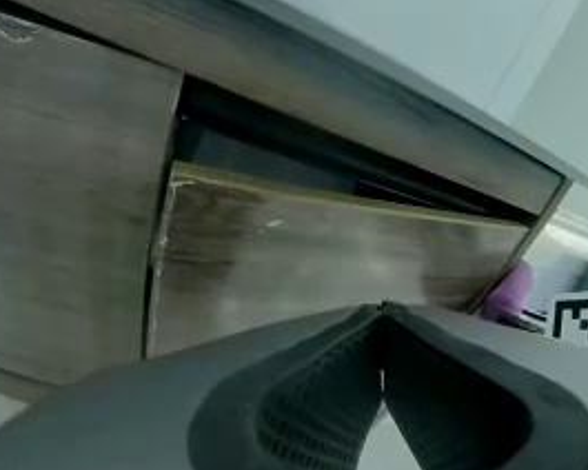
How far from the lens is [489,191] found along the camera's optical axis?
0.953 feet

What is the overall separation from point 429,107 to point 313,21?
0.114m

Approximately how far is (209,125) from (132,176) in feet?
0.237

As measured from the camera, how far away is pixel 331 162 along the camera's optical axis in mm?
271

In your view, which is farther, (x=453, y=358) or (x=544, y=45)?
(x=544, y=45)

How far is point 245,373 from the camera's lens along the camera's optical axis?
83 mm

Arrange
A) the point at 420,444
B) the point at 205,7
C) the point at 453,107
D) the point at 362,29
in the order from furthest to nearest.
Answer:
the point at 362,29 > the point at 453,107 > the point at 205,7 > the point at 420,444

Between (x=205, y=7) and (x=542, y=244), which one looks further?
(x=542, y=244)

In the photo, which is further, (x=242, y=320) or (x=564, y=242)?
(x=564, y=242)

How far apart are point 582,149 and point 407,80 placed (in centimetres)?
139.6

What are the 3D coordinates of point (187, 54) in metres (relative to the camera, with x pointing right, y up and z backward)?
(-0.072, 0.110, -0.193)

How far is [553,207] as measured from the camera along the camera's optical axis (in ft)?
1.047

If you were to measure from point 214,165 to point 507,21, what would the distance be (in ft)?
2.528

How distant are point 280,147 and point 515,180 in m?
0.233

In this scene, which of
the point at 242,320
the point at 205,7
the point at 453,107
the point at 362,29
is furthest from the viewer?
the point at 362,29

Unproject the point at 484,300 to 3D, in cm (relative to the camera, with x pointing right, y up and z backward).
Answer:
(23.2, -9.3, -38.7)

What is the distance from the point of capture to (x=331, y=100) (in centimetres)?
22.0

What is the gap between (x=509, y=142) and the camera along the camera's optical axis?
24.5 centimetres

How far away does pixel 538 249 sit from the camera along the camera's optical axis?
117.4cm

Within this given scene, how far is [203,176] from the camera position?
0.215 metres

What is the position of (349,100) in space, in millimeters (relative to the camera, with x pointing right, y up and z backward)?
(37, 94, -220)

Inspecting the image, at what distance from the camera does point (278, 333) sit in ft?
0.344

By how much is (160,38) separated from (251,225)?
13.8 cm
